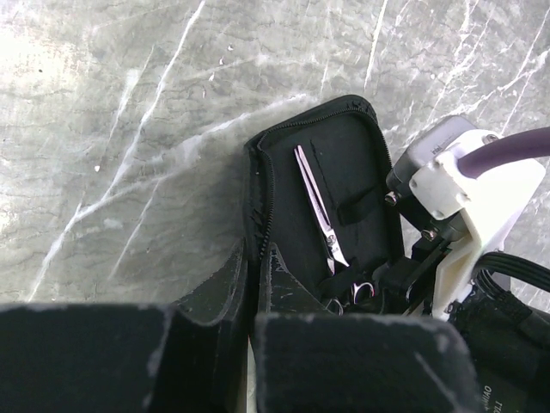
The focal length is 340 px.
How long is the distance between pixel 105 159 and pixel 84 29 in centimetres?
5.8

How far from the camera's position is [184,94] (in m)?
0.176

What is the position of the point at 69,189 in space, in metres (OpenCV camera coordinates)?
(-0.098, -0.009, 0.160)

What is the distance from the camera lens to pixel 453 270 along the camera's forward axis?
0.508 feet

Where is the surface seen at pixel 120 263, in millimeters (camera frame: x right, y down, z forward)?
(-82, 30, 180)

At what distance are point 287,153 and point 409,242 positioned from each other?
0.161 m

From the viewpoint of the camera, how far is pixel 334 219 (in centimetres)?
24.1

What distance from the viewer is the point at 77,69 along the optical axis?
0.150 meters

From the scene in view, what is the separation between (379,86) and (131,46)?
167 mm

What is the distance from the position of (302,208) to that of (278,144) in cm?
4.6

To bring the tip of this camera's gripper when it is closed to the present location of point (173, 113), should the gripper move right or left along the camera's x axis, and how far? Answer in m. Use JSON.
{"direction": "left", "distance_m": 0.047}

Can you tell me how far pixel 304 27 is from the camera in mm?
202

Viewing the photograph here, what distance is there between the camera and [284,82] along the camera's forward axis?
0.204 meters

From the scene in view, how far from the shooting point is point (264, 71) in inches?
7.69

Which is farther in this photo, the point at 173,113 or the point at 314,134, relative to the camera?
the point at 314,134

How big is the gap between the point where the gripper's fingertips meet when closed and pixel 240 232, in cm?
6.6

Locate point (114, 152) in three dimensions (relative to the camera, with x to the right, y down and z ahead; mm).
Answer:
(-79, -28, 166)

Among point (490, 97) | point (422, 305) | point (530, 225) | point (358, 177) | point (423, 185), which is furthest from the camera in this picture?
point (530, 225)

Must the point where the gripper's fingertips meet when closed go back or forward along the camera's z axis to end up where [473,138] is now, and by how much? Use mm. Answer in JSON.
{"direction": "back", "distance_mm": 18}

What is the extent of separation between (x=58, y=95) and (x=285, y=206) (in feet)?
0.435

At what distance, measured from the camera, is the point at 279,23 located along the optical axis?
193 mm

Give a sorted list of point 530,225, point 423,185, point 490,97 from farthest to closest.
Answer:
1. point 530,225
2. point 490,97
3. point 423,185

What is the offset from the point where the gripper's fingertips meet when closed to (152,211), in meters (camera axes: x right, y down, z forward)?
(-0.060, -0.016, 0.033)

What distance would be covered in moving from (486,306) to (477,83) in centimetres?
22.9

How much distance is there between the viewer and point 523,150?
0.374ft

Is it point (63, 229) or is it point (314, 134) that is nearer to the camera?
point (63, 229)

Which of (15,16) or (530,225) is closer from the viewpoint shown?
(15,16)
